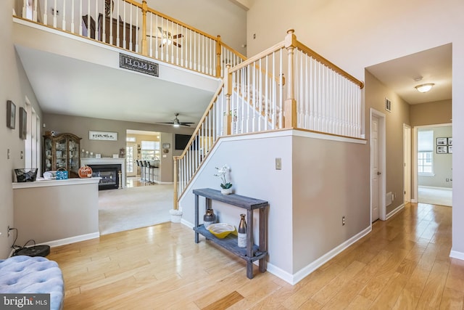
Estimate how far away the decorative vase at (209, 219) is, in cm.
292.4
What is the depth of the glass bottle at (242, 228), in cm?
232.2
